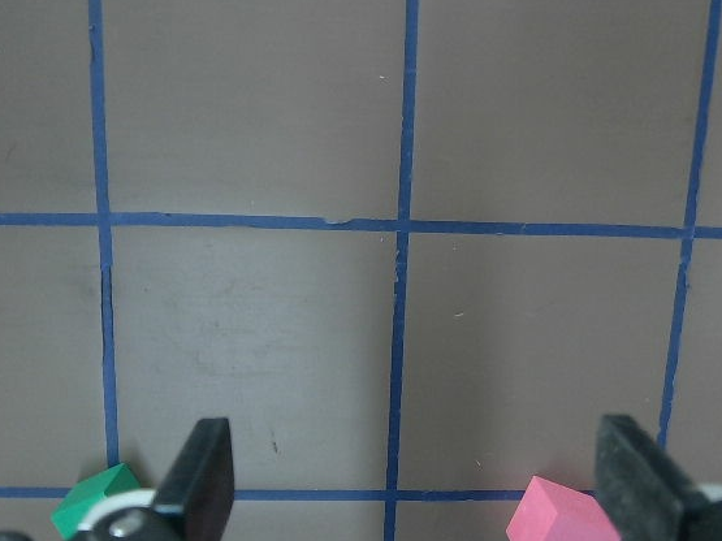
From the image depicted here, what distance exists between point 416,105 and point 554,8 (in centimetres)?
13.0

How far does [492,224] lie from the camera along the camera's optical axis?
19.67 inches

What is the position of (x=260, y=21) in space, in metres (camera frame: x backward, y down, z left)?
(-0.469, -0.190, 0.076)

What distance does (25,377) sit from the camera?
1.666 feet

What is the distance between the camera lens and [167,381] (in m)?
0.513

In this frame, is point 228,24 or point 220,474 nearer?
point 220,474

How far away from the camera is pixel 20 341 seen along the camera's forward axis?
503 millimetres

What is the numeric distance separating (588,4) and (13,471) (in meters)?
0.610

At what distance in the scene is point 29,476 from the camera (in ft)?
1.712

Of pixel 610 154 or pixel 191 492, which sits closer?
pixel 191 492

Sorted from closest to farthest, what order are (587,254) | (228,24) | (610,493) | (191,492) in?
(191,492) → (610,493) → (228,24) → (587,254)

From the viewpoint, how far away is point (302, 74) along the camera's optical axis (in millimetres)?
476

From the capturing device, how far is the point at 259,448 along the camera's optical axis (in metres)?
0.525

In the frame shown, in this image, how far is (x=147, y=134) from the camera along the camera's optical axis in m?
0.480

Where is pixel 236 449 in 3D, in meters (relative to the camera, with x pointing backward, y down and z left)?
(-0.524, 0.155, 0.108)

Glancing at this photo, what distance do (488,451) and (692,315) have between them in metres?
0.212

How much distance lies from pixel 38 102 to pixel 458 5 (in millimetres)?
332

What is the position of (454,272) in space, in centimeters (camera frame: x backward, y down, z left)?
(-50.5, 0.2, -7.8)

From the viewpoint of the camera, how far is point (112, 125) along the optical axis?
18.82 inches

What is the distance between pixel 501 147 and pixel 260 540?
398 mm

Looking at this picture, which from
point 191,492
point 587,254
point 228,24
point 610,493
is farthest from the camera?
point 587,254

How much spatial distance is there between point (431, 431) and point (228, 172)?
0.277 metres

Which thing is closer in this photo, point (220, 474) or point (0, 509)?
point (220, 474)
